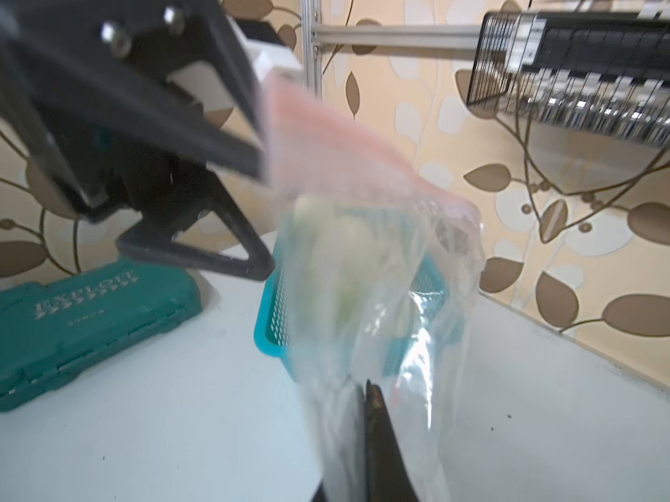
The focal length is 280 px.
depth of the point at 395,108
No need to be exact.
I'd estimate 59 centimeters.
